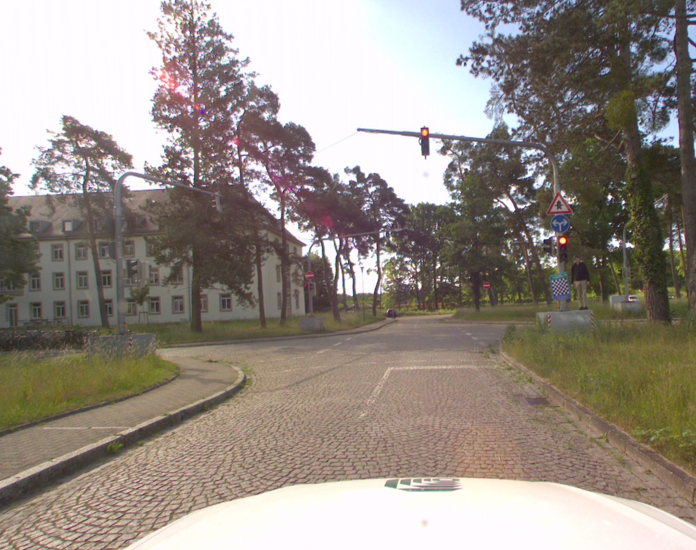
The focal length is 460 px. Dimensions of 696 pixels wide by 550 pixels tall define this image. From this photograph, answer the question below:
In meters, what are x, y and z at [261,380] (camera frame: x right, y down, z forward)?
(-2.04, 2.58, 11.61)

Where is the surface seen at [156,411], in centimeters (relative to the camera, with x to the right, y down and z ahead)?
(-297, 216, 771)

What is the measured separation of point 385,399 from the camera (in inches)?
288

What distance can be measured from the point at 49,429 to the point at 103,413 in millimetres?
981

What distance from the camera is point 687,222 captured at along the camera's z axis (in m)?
13.4

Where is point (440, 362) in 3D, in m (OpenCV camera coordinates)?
(2.51, 2.31, 11.89)

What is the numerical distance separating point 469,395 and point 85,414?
613 centimetres

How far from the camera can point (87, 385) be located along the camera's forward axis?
9354mm

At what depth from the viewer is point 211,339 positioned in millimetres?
28396

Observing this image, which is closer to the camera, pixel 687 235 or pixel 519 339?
pixel 519 339

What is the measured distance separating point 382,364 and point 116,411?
249 inches

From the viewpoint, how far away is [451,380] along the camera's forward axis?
898cm

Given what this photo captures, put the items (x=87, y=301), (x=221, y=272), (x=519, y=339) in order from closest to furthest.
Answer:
1. (x=519, y=339)
2. (x=221, y=272)
3. (x=87, y=301)

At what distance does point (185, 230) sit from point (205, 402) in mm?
24475

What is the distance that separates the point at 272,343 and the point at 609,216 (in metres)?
31.3

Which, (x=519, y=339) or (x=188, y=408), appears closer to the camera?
(x=188, y=408)

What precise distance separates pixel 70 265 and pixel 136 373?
58449 millimetres

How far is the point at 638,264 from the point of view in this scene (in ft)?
46.4

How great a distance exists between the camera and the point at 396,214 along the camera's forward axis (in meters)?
56.3

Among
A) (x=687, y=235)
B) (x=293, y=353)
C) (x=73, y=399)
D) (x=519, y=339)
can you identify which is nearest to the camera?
(x=73, y=399)

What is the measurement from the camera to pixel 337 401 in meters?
7.52

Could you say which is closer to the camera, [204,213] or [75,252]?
[204,213]

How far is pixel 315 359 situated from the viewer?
1512 centimetres
